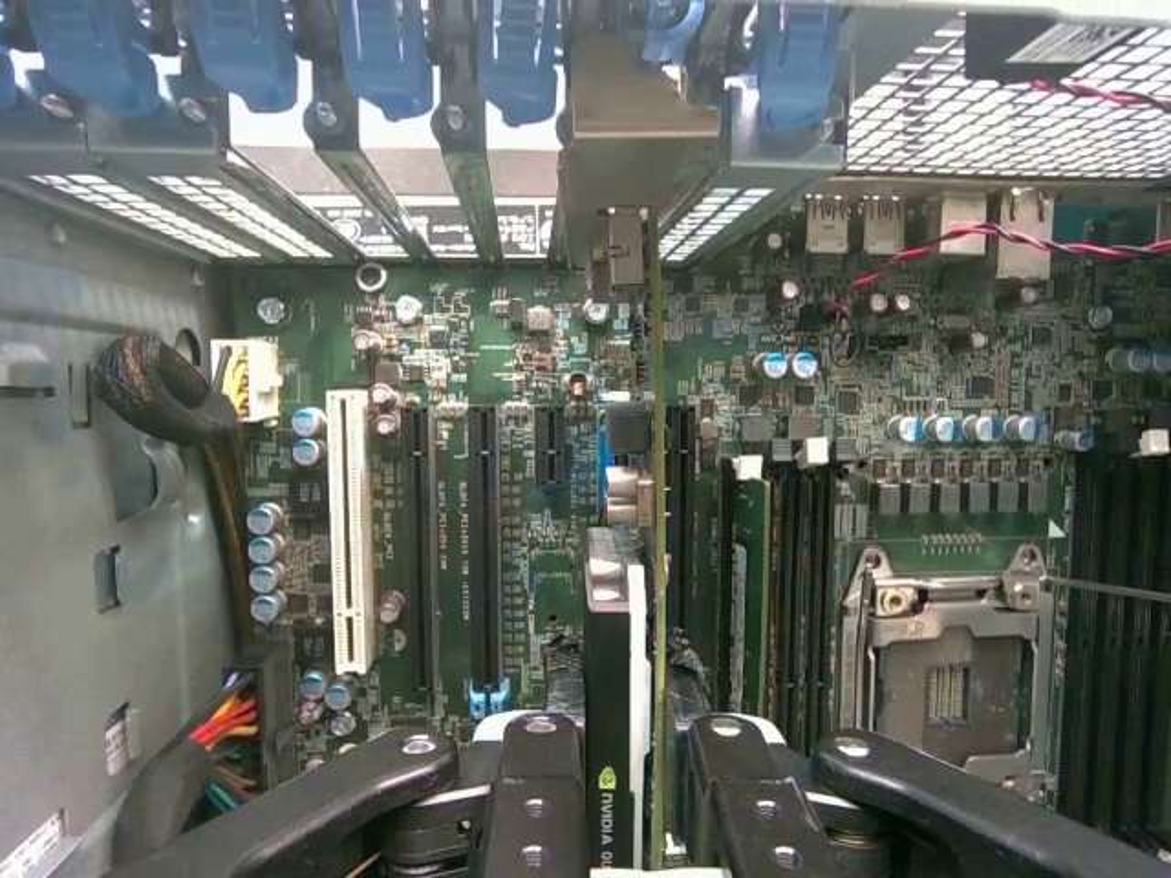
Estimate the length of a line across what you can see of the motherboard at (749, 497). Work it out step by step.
True size ≈ 27.4 cm
Edge pixels: (248, 475), (1074, 512)
Apparent size = √((1074 - 248)² + (512 - 475)²) = 827 px
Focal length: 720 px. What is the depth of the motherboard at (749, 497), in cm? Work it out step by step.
Depth = focal length · true size / apparent size = 720 · 27.4 / 827 = 23.9 cm
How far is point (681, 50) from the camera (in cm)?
11.3
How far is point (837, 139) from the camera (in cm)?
12.1
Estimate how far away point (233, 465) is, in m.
0.217
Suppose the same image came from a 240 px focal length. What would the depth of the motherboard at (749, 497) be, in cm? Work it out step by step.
Depth = focal length · true size / apparent size = 240 · 27.4 / 827 = 8.0 cm
